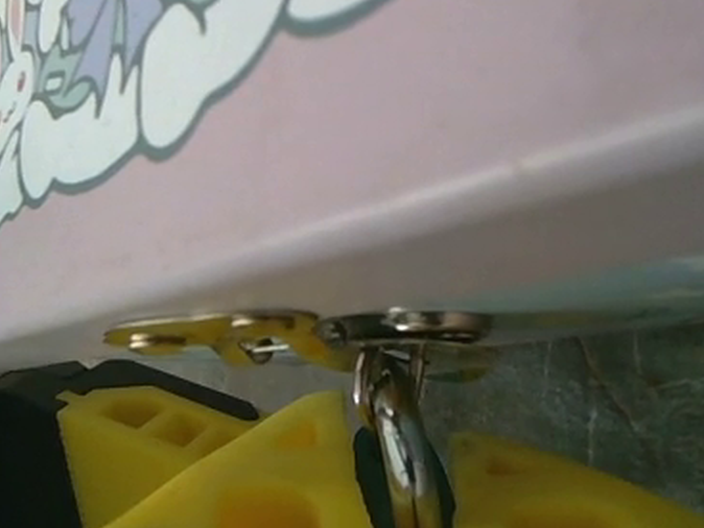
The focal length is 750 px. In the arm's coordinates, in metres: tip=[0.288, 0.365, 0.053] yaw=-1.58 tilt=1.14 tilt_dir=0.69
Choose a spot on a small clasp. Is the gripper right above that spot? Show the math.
Small clasp: at (407, 331)
Where the gripper would land: (629, 443)
Offset right in the picture: about 0.022 m, ignoring height (the point only appears left of the landing spot because of the viewpoint)
Offset up in the picture: about 0.012 m
Picture right, in the arm's axes = (cos(yaw), sin(yaw)) = (cos(-1.58), sin(-1.58)) = (-0.009, -1.000)
Picture up, in the arm's axes = (-sin(yaw), cos(yaw)) = (1.000, -0.009)
Move = offset right * picture right + offset up * picture up = 0.022 * (-0.009, -1.000) + 0.012 * (1.000, -0.009) = (0.012, -0.022) m
Goal = tip + move = (0.288, 0.365) + (0.012, -0.022) = (0.300, 0.343) m
Length of the move = sqrt(0.012^2 + (-0.022)^2) = 0.025 m
Lined up (within 0.02 m)? 0.025 >= 0.02, so no
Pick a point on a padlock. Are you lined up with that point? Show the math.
Padlock: at (407, 454)
Where the gripper would land: (629, 443)
Offset right in the picture: about 0.018 m, ignoring height (the point only appears left of the landing spot because of the viewpoint)
Offset up in the picture: about 0.001 m
Picture right, in the arm's axes = (cos(yaw), sin(yaw)) = (cos(-1.58), sin(-1.58)) = (-0.009, -1.000)
Picture up, in the arm's axes = (-sin(yaw), cos(yaw)) = (1.000, -0.009)
Move = offset right * picture right + offset up * picture up = 0.018 * (-0.009, -1.000) + 0.001 * (1.000, -0.009) = (0.001, -0.018) m
Goal = tip + move = (0.288, 0.365) + (0.001, -0.018) = (0.289, 0.347) m
Length of the move = sqrt(0.001^2 + (-0.018)^2) = 0.018 m
Lined up (within 0.02 m)? 0.018 < 0.02, so yes
